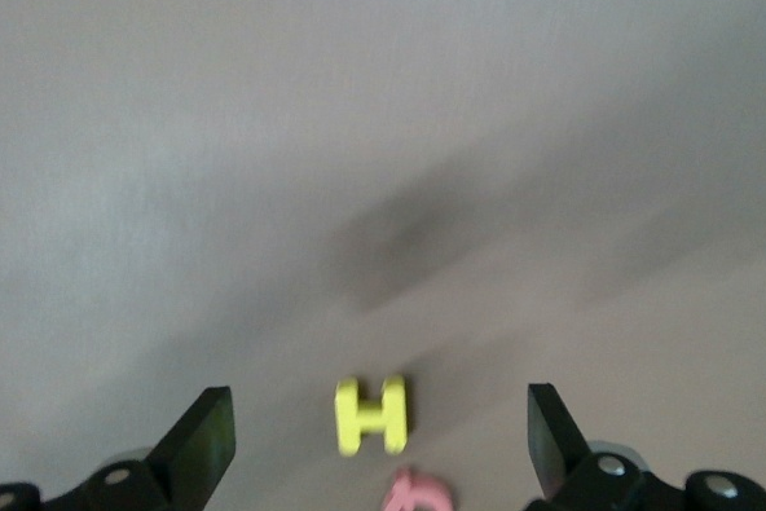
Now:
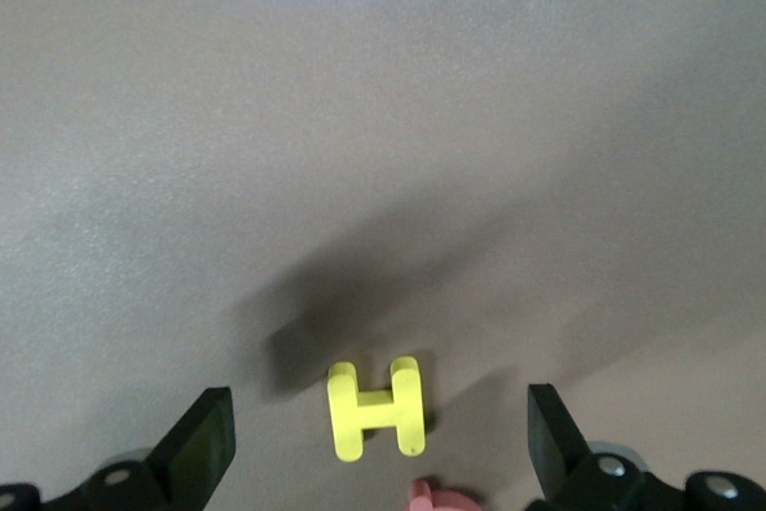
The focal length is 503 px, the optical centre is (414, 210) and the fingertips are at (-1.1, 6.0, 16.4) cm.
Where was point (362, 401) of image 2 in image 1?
[361, 406]
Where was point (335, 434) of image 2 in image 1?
[339, 429]
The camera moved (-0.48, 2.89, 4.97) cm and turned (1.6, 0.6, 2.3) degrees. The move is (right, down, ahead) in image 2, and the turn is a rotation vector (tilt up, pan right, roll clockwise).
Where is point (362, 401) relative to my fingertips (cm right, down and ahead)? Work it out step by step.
Same point in image 1: (361, 406)
Lens distortion: small
Corrected for the turn = (361, 406) rotated by (-1.6, -0.6, -2.3) degrees = (363, 425)
Shift in y = 425 - 401 = 24 px
Pixels from centre = 425 - 210 = 215 px
Depth = (focal length · move down - pixels from centre · move ahead) / shift = (503 · 2.89 - 215 · 4.97) / 24 = (1453.67 - 1068.55) / 24 = 385.12 / 24 = 16.0 cm
Right of the camera = (x - centre x) · depth / focal length = (362 - 414) · 16.0 / 503 = -1.7 cm
Down from the camera = (y - centre y) · depth / focal length = (401 - 210) · 16.0 / 503 = 6.1 cm
From the fingertips = (right, down, depth) - fingertips = (-1.7, 6.1, 16.0) - (-1.1, 6.0, 16.4) = (-0.6, 0.1, -0.4) cm
Would the fingertips close on that exact spot? yes
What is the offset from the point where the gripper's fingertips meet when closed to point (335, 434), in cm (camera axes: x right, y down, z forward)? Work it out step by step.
Same point in image 1: (339, 429)
Lens distortion: small, but the parallax is too slight for a reliable depth
Depth ≈ 15.8 cm
Right of the camera = (x - centre x) · depth / focal length = (335 - 414) · 15.8 / 503 = -2.5 cm
Down from the camera = (y - centre y) · depth / focal length = (434 - 210) · 15.8 / 503 = 7.0 cm
From the fingertips = (right, down, depth) - fingertips = (-2.5, 7.0, 15.8) - (-1.1, 6.0, 16.4) = (-1.4, 1.0, -0.6) cm
Would the fingertips close on that exact spot? maybe
